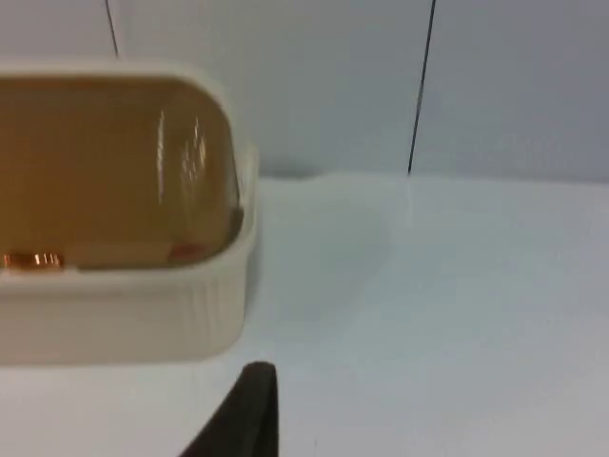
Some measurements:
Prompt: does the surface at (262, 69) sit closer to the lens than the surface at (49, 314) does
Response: no

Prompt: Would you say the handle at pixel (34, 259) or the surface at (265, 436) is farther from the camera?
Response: the handle at pixel (34, 259)

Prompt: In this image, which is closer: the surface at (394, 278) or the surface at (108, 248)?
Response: the surface at (108, 248)

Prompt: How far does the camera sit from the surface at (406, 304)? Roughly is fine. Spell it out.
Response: six hundred thirty-five millimetres

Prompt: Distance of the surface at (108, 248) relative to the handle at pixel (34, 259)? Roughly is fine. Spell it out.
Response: sixty millimetres

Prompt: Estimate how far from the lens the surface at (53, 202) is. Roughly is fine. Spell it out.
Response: four hundred eighty millimetres

